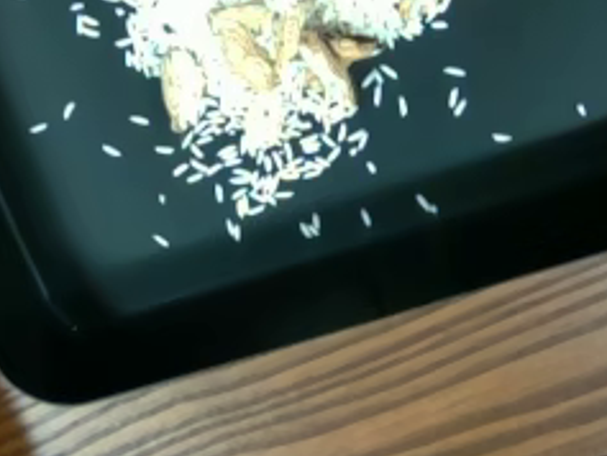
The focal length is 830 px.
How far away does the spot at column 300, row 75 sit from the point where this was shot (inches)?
Around 10.7 inches
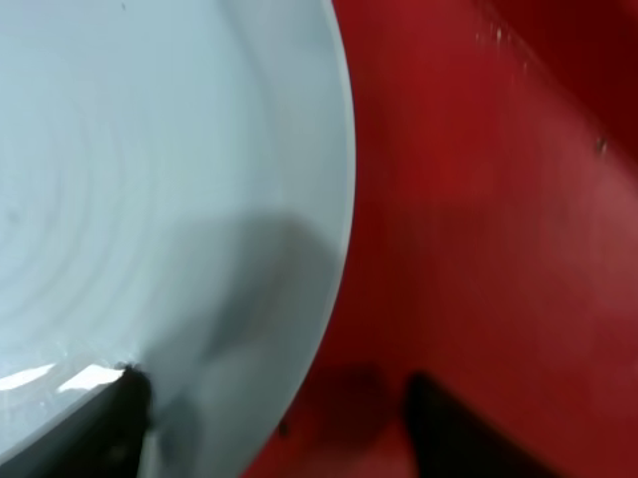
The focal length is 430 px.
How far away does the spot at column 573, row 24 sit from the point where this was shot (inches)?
Around 3.9 inches
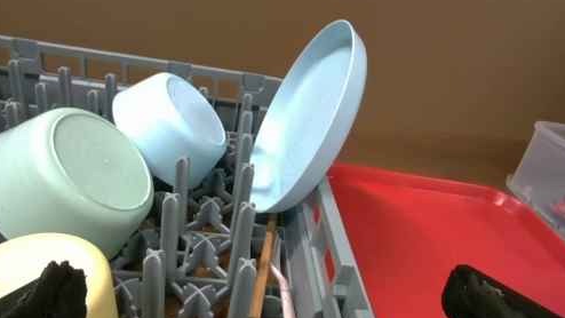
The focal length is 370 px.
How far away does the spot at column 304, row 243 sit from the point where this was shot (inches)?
Around 11.3 inches
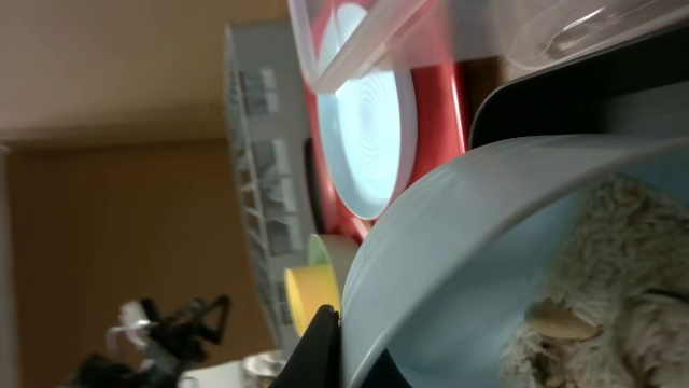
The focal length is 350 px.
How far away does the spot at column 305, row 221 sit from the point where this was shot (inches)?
Around 18.6 inches
